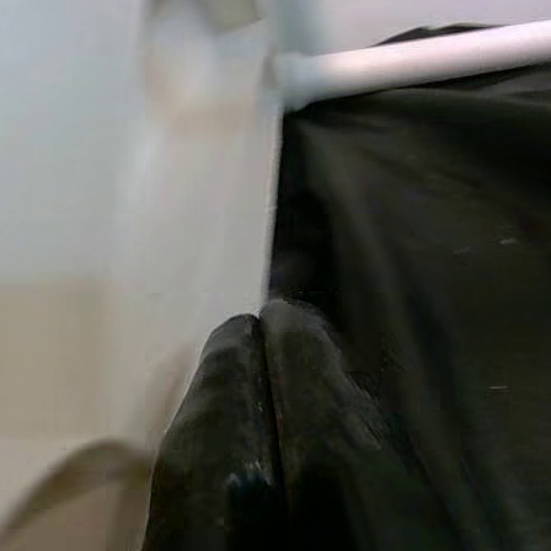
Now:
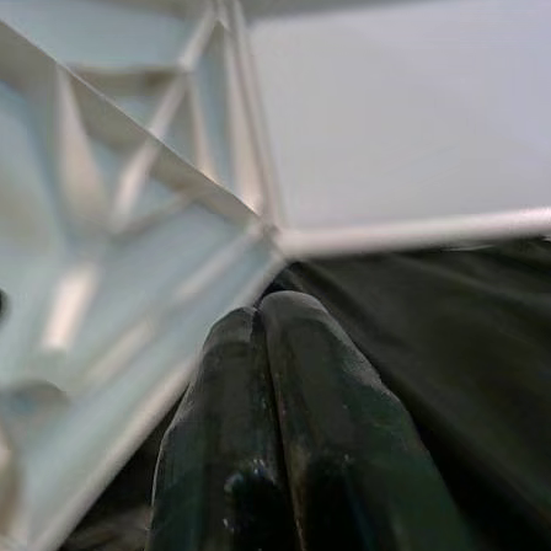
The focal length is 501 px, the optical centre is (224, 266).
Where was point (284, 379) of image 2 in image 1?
on the gripper
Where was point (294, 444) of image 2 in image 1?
on the gripper
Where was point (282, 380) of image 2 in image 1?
on the gripper
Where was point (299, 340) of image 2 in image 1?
on the gripper
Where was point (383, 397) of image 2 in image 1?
on the gripper
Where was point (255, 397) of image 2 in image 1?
on the gripper
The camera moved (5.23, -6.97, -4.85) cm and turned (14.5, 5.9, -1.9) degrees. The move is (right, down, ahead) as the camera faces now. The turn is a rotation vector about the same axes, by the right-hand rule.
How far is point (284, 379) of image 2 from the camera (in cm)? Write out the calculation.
Match in image 1: it moves with the camera, so can't triangulate
Depth by eye ~ 6.8 cm
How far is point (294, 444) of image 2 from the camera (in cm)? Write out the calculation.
Match in image 1: it moves with the camera, so can't triangulate
Depth by eye ~ 6.0 cm
